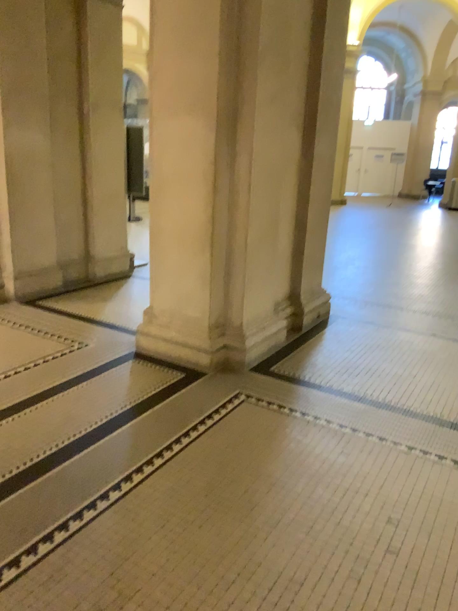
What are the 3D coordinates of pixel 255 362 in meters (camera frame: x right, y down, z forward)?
(0.20, 0.48, 3.81)

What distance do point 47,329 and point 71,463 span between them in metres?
1.99

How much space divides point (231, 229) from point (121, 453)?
69.5 inches

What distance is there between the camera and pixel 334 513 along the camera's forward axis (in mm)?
2250

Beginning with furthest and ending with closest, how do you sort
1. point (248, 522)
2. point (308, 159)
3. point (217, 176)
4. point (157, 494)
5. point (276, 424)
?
point (308, 159) → point (217, 176) → point (276, 424) → point (157, 494) → point (248, 522)

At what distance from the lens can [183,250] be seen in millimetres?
3711

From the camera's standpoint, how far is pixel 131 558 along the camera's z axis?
195cm

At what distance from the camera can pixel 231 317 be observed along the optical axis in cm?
378

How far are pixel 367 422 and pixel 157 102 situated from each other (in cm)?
253

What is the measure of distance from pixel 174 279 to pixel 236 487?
1.81 meters

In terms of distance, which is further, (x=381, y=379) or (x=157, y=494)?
(x=381, y=379)

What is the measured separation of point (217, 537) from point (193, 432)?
0.81 meters

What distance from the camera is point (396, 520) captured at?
2221 millimetres

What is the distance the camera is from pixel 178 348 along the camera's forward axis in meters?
3.75

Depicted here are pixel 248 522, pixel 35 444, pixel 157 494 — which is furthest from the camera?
pixel 35 444

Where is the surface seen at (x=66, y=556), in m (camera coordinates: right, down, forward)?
(-0.62, 0.99, 1.95)

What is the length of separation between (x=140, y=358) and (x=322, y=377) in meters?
1.35

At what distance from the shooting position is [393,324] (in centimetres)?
478

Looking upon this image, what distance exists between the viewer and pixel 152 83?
3520mm

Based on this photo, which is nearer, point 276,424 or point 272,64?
point 276,424

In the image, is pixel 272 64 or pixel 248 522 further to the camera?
pixel 272 64

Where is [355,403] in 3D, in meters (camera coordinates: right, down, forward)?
(0.82, 0.67, 3.27)

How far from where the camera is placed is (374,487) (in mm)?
2439
